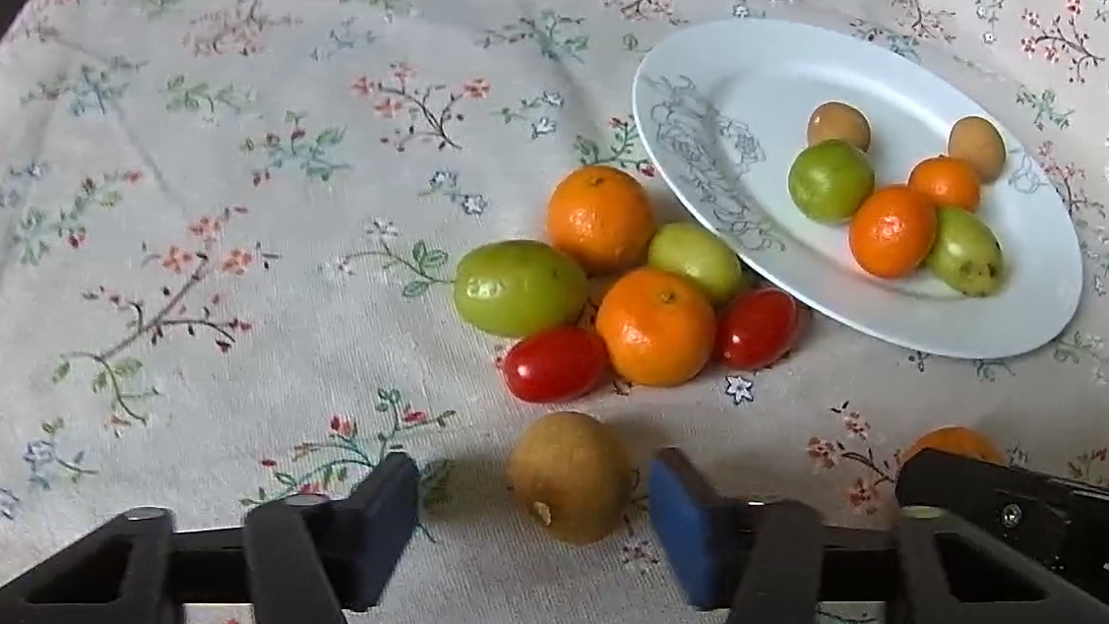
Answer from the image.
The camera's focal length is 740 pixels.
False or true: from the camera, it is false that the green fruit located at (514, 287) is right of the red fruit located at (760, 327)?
true
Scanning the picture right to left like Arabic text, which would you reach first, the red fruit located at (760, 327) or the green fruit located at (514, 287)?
the red fruit
